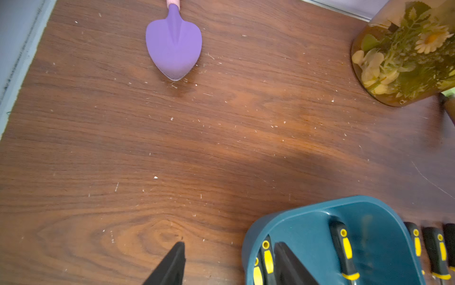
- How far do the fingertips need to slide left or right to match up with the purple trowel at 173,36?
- About 75 millimetres to the left.
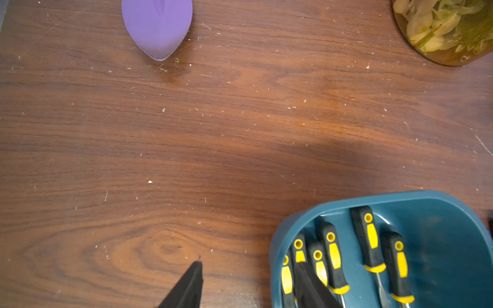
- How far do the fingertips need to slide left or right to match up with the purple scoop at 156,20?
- About 95 millimetres to the left.
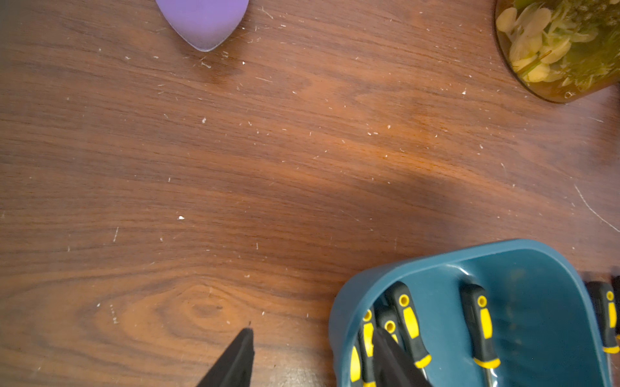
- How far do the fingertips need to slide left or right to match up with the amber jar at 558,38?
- About 222 millimetres to the right.
